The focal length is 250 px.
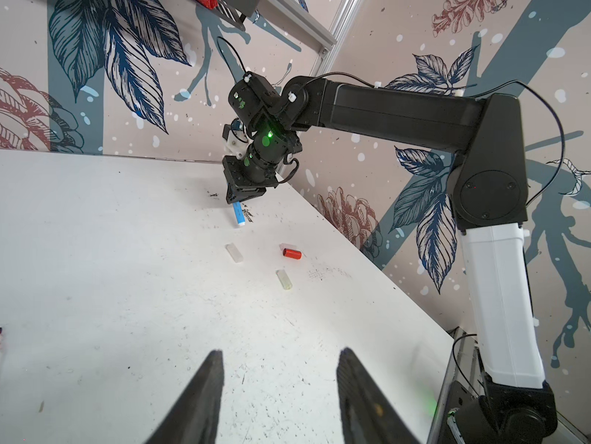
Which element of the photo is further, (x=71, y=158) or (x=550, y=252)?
(x=550, y=252)

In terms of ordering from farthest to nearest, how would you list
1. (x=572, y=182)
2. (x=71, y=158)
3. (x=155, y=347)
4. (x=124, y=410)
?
(x=572, y=182)
(x=71, y=158)
(x=155, y=347)
(x=124, y=410)

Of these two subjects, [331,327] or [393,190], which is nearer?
[331,327]

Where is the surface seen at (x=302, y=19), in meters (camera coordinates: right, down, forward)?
(0.016, -0.487, 0.634)

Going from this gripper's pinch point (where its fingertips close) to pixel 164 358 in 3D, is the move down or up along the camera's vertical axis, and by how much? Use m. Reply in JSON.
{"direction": "down", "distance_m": 0.097}

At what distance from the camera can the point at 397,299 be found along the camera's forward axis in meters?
0.632

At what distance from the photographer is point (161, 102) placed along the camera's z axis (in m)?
0.561

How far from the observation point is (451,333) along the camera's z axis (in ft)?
2.185

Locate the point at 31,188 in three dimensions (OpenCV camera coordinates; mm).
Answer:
(-406, -48, 354)

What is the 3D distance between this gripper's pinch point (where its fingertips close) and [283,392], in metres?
0.273

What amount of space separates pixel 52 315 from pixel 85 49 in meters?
0.439

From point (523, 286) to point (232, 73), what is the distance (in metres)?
0.695

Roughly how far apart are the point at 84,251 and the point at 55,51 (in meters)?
0.342

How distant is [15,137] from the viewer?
0.415 m

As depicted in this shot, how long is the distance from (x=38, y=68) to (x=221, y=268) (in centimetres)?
44.7

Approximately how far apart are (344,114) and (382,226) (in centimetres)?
48.5

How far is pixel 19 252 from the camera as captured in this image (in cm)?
28.2

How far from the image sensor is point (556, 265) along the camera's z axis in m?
0.544

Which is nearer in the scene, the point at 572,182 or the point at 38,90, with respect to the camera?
the point at 38,90

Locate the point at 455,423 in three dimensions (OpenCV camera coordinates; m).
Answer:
(0.237, 0.279, 0.394)

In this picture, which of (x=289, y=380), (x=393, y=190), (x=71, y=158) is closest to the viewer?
(x=289, y=380)

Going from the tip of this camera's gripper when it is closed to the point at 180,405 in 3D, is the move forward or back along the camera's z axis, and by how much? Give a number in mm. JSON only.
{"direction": "back", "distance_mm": 28}

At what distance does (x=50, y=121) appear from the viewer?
1.437 feet

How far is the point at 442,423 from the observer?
15.97 inches

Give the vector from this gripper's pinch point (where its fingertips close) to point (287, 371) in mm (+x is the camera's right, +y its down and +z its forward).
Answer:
(-5, 141, 250)

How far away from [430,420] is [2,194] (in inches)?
27.74

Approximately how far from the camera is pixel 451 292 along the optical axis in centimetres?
66.6
